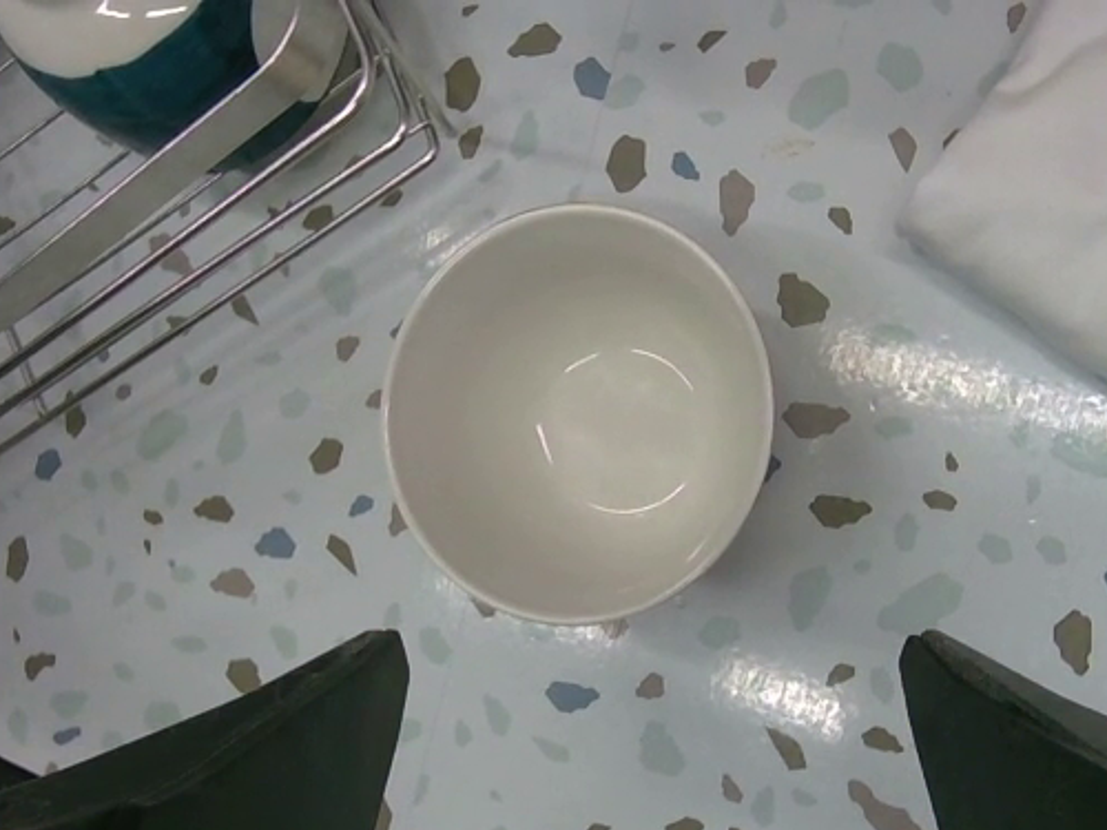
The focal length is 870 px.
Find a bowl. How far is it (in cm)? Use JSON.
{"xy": [578, 388], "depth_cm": 30.6}
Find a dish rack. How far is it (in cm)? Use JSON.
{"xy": [160, 297], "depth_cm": 32.6}
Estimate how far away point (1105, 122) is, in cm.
23.2
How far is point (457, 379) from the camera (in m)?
0.273
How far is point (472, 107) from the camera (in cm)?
31.1
